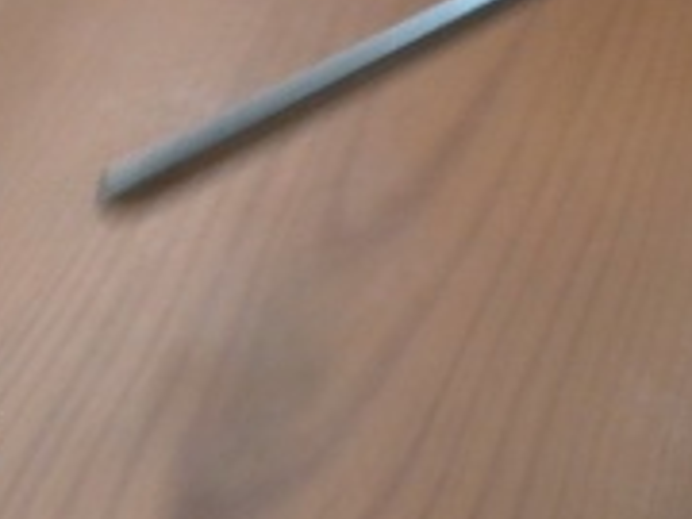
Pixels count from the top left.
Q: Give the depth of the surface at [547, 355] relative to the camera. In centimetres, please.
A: about 19.7 cm
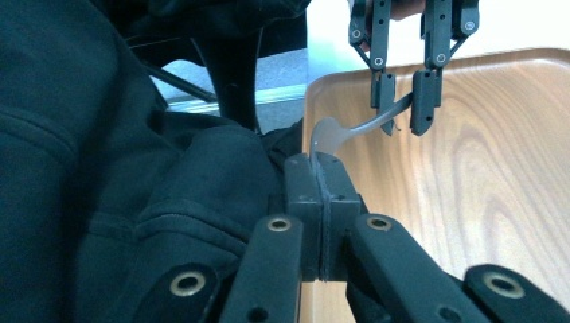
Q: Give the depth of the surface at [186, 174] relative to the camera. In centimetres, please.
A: about 26.0 cm
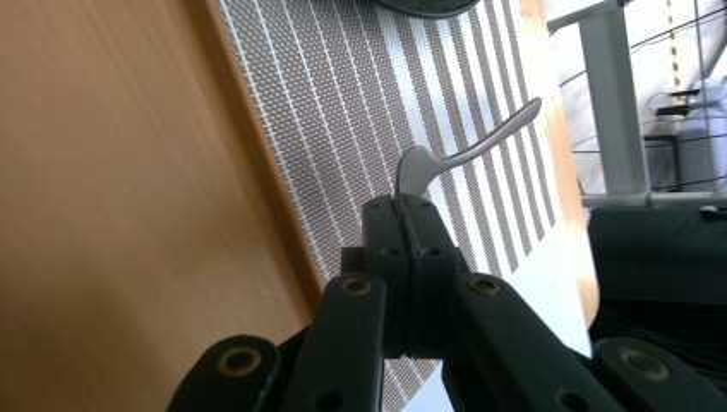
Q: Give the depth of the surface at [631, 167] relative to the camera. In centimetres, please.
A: about 101.3 cm
